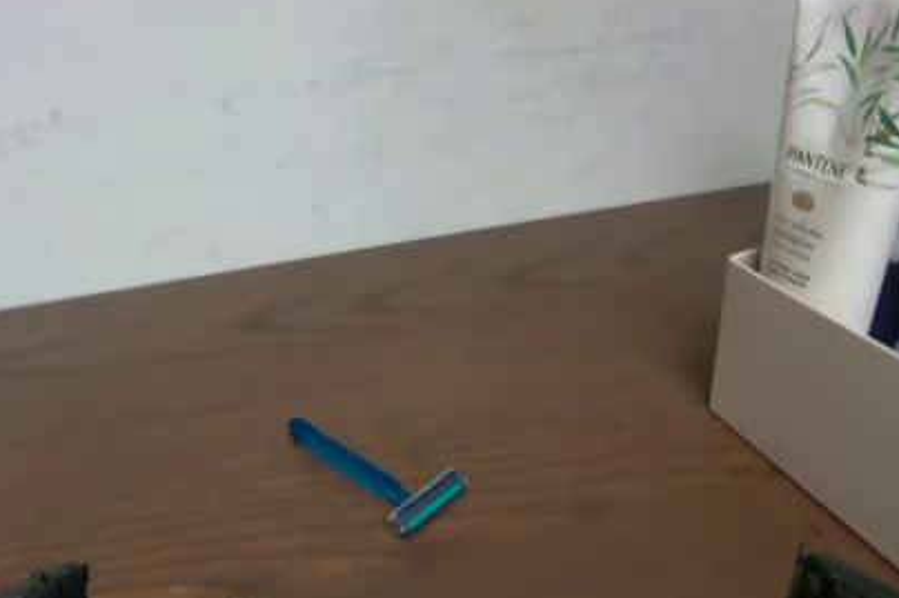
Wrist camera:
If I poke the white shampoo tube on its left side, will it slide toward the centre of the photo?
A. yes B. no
B. no

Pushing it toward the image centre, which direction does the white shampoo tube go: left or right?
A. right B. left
B. left

